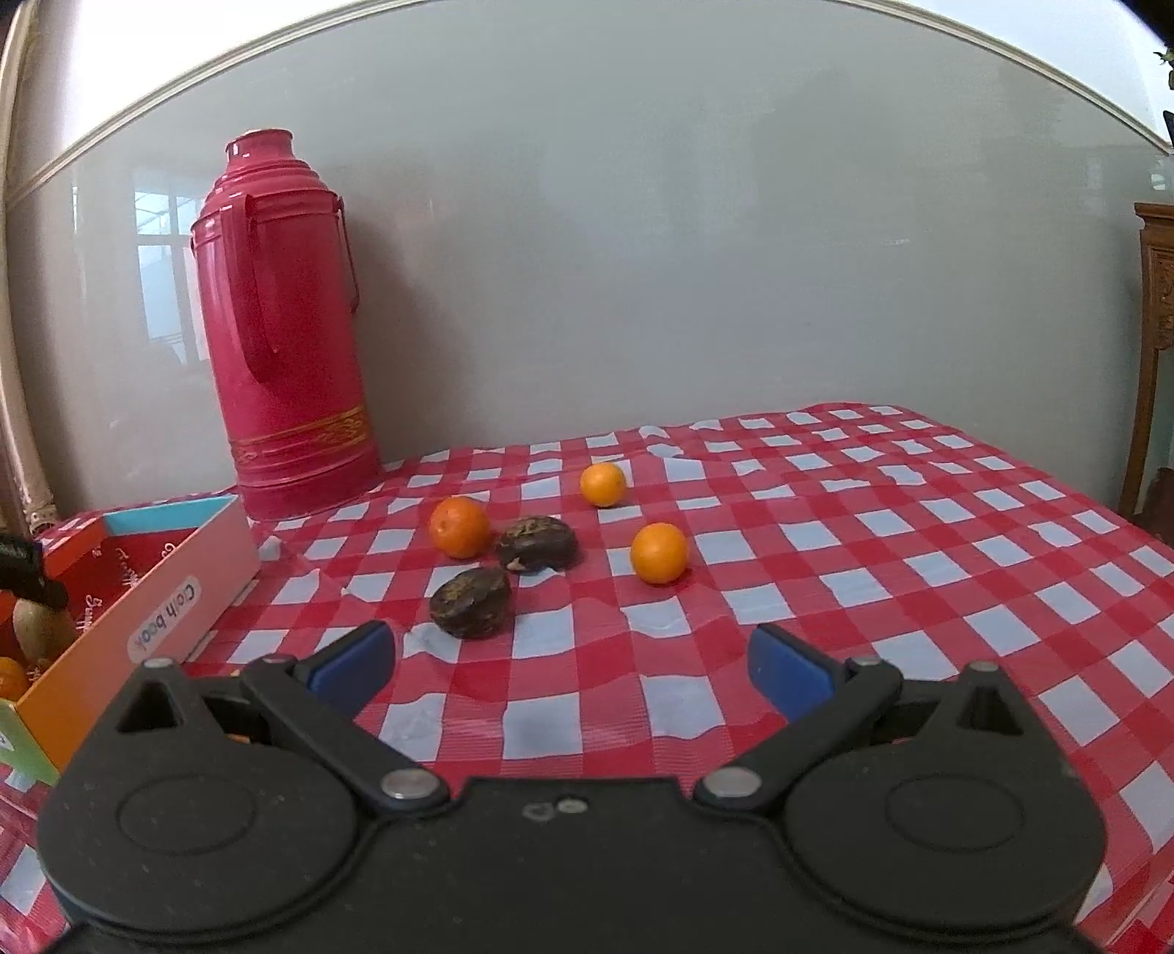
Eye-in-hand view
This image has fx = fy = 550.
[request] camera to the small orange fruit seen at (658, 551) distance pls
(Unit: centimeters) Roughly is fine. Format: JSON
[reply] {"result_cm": 28}
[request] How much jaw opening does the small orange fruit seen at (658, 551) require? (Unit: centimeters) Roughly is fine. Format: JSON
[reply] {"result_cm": 3}
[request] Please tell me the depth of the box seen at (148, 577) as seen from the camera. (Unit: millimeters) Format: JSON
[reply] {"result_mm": 225}
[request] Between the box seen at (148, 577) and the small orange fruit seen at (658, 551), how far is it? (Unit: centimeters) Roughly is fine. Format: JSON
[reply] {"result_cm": 28}
